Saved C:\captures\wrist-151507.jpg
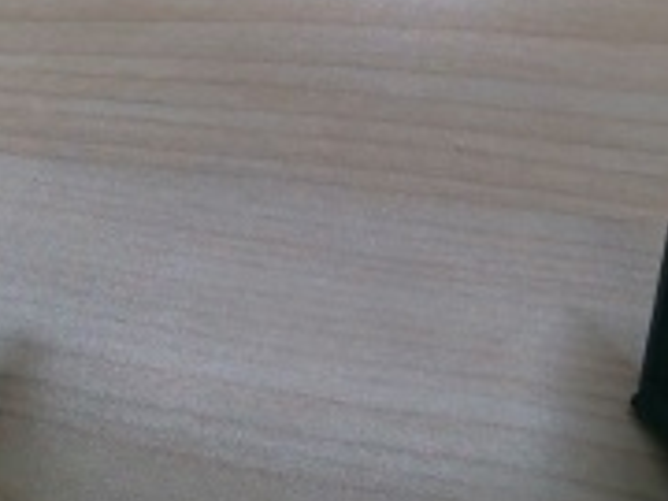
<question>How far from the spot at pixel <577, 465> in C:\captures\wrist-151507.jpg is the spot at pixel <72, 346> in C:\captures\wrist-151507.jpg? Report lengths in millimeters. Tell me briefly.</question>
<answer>It comes to 64 mm.</answer>
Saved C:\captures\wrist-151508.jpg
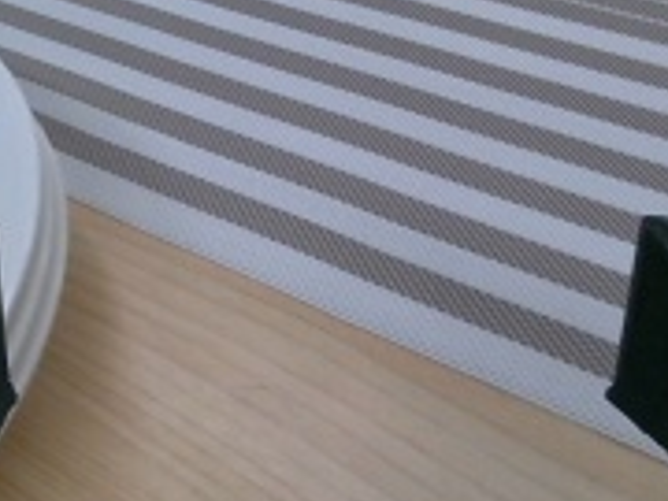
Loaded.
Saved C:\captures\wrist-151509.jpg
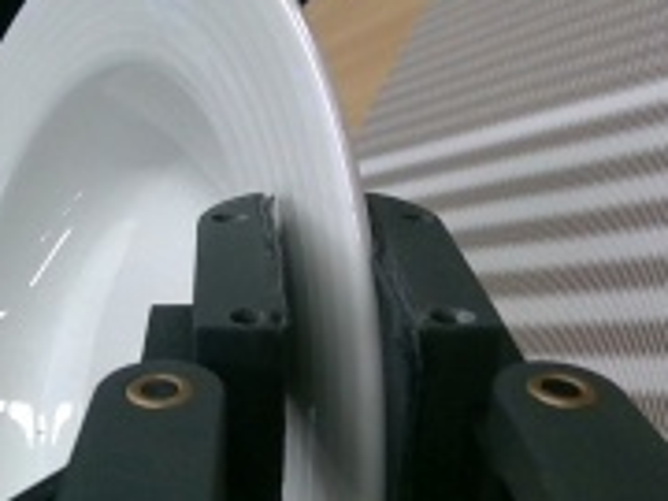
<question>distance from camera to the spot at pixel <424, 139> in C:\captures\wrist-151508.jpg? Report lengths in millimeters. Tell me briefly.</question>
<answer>The depth is 263 mm.</answer>
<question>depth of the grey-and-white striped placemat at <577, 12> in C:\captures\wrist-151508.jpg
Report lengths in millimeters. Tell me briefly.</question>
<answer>That's 300 mm.</answer>
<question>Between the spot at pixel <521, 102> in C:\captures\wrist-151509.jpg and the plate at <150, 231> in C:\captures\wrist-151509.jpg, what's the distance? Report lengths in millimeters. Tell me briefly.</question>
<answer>Straight line: 209 mm.</answer>
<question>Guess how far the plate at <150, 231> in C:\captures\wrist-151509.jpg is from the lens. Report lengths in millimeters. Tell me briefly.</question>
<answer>Depth: 185 mm.</answer>
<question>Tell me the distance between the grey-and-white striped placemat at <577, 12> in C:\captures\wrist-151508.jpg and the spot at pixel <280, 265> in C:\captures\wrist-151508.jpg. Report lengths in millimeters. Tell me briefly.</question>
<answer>My estimate is 153 mm.</answer>
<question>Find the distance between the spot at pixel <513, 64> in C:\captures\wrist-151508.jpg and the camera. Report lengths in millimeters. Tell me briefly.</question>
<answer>Approximately 284 mm.</answer>
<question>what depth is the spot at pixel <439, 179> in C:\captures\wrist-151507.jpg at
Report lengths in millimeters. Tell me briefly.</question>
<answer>It's roughly 117 mm from the lens.</answer>
